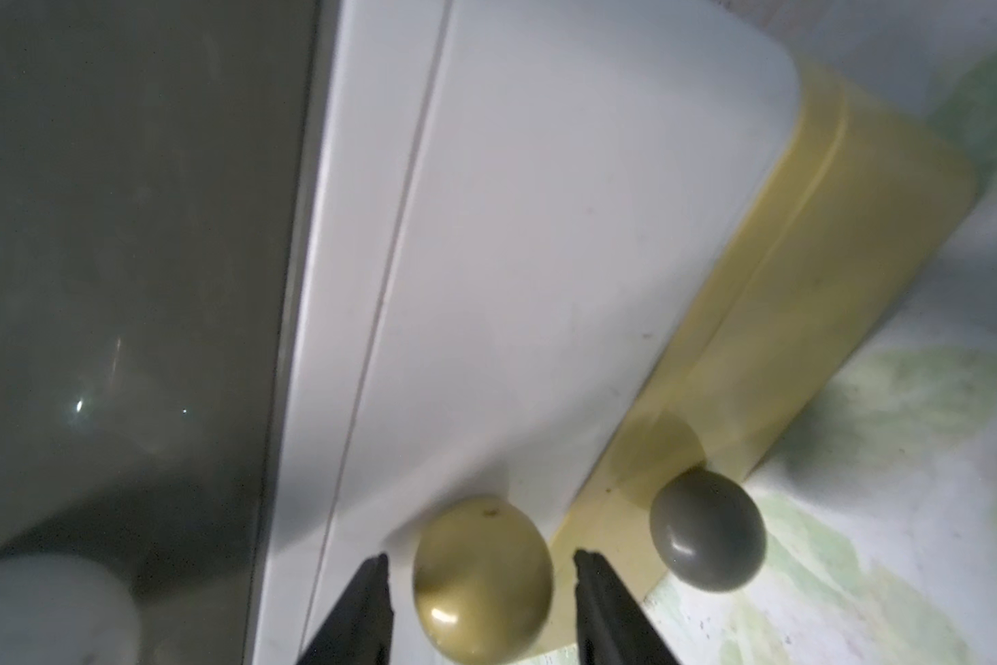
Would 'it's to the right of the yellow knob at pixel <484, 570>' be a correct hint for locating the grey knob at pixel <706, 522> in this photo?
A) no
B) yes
B)
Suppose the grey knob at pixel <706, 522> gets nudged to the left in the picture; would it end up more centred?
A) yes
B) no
A)
